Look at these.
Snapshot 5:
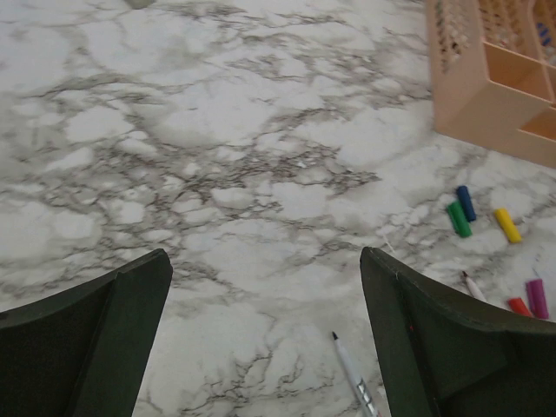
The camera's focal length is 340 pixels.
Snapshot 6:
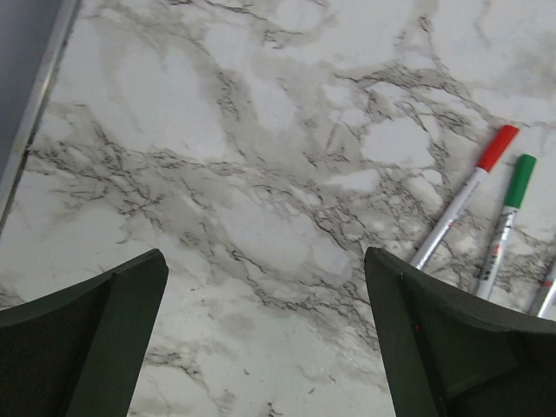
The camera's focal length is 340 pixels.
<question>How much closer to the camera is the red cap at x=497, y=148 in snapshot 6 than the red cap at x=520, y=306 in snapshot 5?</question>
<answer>3.1 inches</answer>
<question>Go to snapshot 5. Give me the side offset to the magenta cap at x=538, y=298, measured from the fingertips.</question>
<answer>Right by 10.8 inches</answer>
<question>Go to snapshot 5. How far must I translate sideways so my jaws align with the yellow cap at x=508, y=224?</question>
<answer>Right by 10.5 inches</answer>
